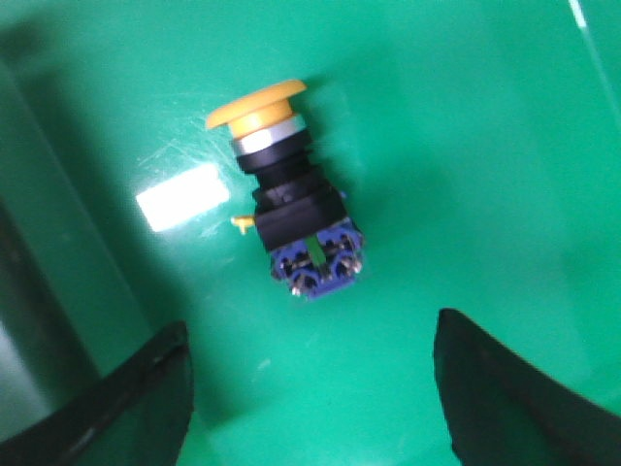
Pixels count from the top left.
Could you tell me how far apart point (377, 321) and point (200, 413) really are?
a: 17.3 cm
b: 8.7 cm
b
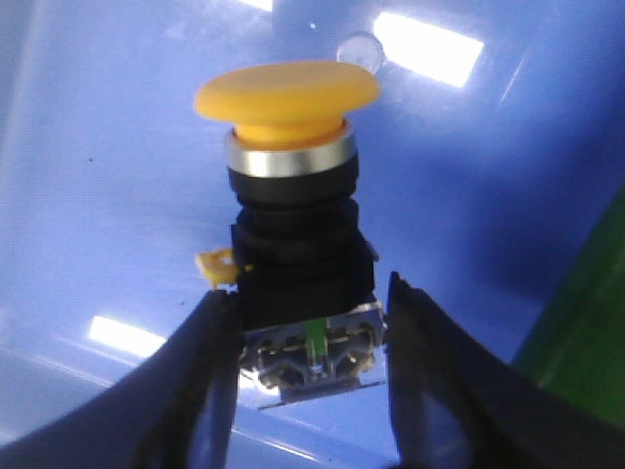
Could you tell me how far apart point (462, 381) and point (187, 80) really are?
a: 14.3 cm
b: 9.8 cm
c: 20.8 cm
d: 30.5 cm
a
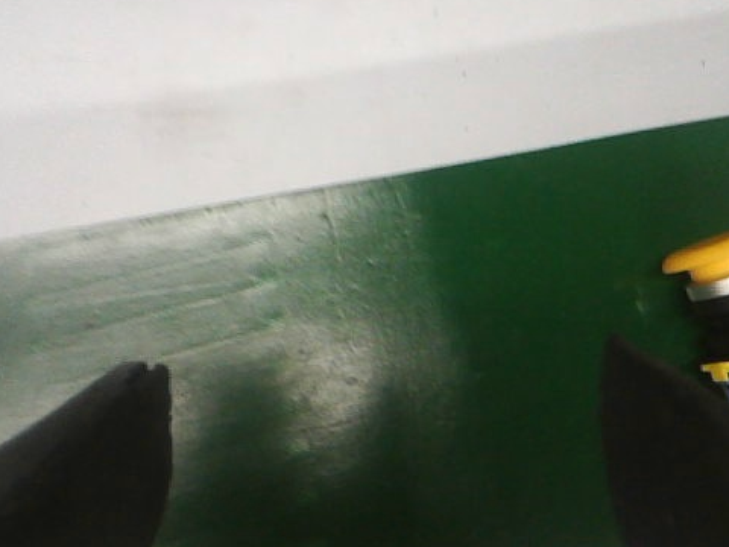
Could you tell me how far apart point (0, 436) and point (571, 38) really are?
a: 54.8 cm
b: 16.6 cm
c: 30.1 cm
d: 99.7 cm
c
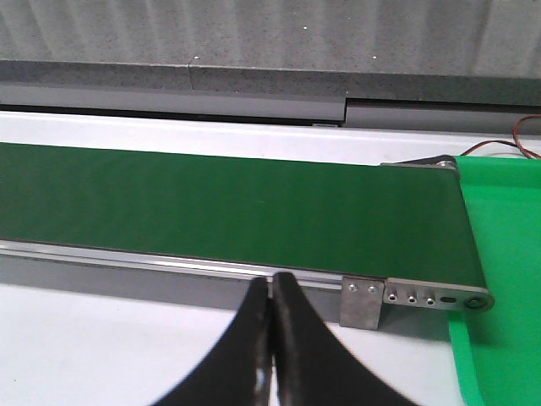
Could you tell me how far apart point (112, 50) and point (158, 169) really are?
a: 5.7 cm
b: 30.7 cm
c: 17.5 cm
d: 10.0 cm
b
